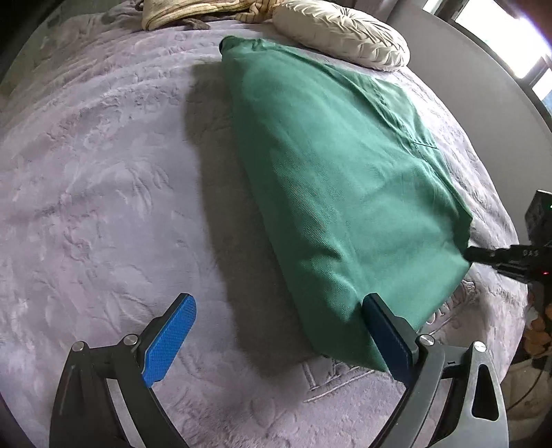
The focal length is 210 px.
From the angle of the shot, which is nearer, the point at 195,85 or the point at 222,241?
the point at 222,241

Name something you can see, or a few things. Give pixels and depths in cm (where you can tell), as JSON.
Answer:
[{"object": "cream round pillow", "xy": [341, 34]}, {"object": "grey headboard", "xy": [483, 103]}, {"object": "large green garment", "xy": [338, 165], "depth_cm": 13.9}, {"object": "beige crumpled blanket", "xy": [193, 12]}, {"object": "grey plush bedspread", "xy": [103, 192], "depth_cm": 13.5}]

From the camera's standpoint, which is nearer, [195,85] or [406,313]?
[406,313]

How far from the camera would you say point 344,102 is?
0.173 meters

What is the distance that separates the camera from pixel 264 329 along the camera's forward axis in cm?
13.1

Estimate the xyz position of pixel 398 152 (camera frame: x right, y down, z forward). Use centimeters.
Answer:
(12.2, -8.3, 17.8)

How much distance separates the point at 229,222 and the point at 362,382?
155 millimetres

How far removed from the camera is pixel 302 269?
116 millimetres

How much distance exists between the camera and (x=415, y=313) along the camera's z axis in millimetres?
130

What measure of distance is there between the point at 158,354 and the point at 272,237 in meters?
0.094

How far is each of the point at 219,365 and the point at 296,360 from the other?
51mm

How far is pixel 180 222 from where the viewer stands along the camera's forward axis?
143 millimetres

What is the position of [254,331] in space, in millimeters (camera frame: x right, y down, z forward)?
(-15, 63, 130)

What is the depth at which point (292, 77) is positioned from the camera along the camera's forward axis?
0.152 m

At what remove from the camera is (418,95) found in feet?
1.116

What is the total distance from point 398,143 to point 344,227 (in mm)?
138

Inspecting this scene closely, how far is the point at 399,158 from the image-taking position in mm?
173

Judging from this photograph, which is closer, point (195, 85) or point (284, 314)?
point (284, 314)
